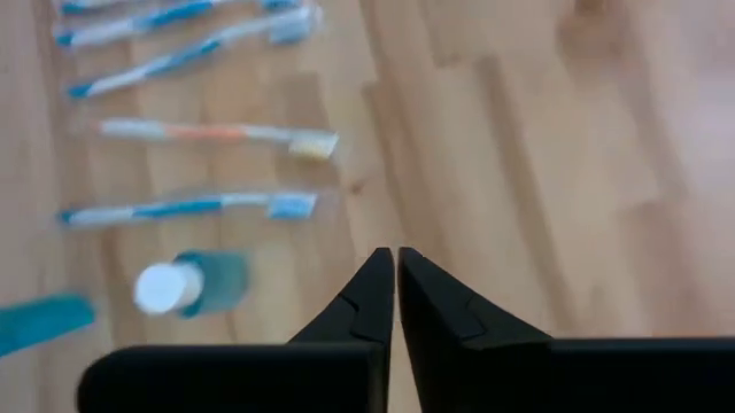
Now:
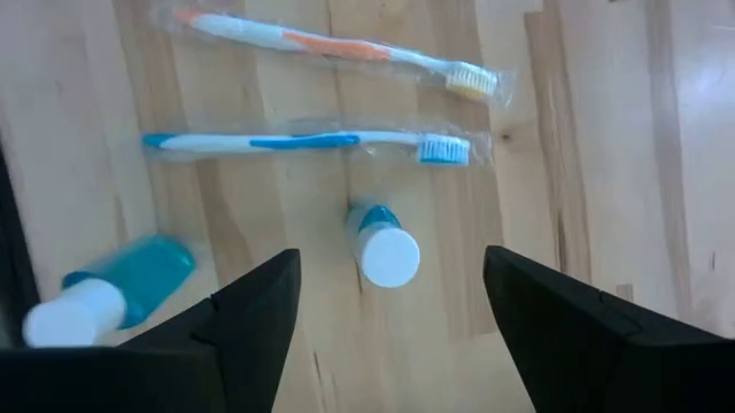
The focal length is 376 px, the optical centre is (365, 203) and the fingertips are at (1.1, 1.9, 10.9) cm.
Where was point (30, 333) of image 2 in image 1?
out of view
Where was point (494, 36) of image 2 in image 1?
[337, 106]
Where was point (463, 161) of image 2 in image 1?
[306, 214]
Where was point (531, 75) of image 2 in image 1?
[373, 133]
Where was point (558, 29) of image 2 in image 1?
[396, 92]
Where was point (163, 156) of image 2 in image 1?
[75, 230]
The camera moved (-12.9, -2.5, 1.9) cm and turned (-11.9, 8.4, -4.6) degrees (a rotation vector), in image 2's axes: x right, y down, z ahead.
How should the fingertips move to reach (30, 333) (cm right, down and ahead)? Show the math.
Match in image 1: out of view, so can't triangulate
Depth ~ 12.4 cm
Right of the camera ~ -11.2 cm
Down from the camera ~ 4.4 cm
From the fingertips = (right, down, depth) - fingertips = (-11.2, 4.4, 12.4) - (1.1, 1.9, 10.9) = (-12.3, 2.5, 1.5) cm
Would the fingertips close on that exact spot? no
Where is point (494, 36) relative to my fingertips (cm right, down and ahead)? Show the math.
Match in image 1: (337, 106)
Lens distortion: small
Corrected for the turn = (337, 106) rotated by (11.9, -8.4, 4.6) degrees = (288, 9)
Shift in x = 288 - 494 = -206 px
Pixels from centre = 288 - 365 = -77 px
Depth = (focal length * move right - pixels from centre * move ahead) / shift = (376 * (-12.9) - (-77) * 1.9) / (-206) = (-4850.4 - (-146.3)) / (-206) = -4704.1 / (-206) = 22.8 cm
Right of the camera ~ 7.9 cm
Down from the camera ~ -10.3 cm
From the fingertips = (right, down, depth) - fingertips = (7.9, -10.3, 22.8) - (1.1, 1.9, 10.9) = (6.8, -12.2, 11.9) cm
Would the fingertips close on that exact spot? no
